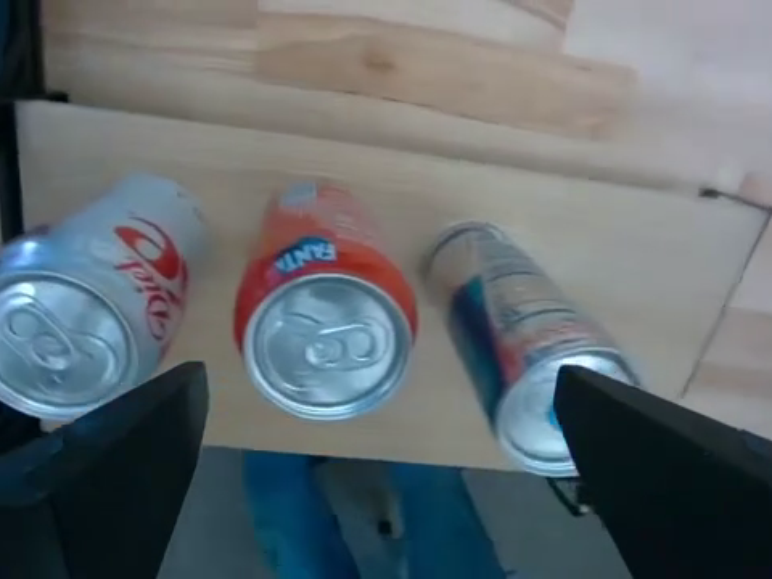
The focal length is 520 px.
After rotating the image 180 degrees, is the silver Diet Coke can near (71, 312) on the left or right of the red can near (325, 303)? right
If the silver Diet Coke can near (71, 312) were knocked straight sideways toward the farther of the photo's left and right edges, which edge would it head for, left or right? right
